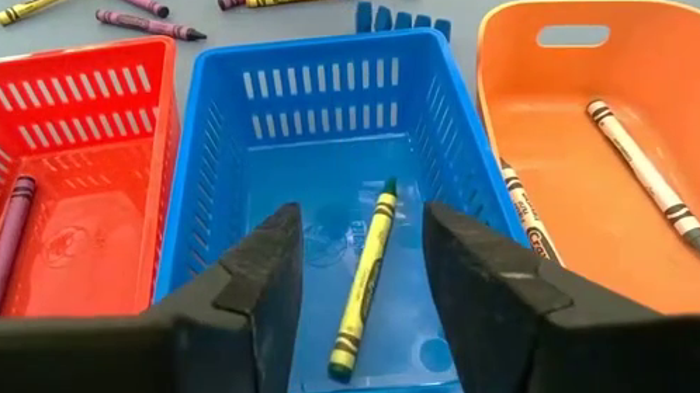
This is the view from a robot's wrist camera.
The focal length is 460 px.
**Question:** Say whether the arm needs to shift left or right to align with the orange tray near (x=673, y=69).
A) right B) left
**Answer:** A

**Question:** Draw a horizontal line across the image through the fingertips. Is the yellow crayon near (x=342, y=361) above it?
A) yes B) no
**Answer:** B

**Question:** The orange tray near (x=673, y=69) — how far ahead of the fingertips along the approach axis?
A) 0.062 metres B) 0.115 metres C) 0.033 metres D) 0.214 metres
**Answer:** B

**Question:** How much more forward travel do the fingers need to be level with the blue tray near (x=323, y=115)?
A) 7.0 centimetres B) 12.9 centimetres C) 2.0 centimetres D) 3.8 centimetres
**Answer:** B

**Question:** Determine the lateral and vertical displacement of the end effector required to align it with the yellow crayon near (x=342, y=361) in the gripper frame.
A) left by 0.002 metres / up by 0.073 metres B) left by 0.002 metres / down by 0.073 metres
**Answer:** B

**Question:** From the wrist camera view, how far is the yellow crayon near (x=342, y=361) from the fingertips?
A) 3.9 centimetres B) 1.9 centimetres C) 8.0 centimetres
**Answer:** C

